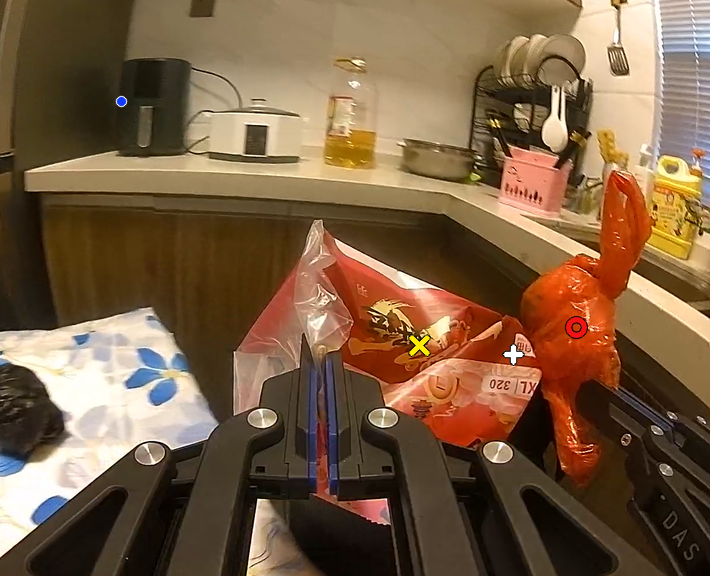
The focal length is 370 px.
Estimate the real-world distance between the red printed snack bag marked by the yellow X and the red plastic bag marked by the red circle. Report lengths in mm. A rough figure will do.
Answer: 80
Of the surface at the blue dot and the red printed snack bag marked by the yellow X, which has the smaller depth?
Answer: red printed snack bag marked by the yellow X
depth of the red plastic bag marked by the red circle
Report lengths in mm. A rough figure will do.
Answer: 149
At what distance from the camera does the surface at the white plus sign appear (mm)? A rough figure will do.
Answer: 160
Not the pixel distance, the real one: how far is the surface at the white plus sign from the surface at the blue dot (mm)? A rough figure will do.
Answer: 1122
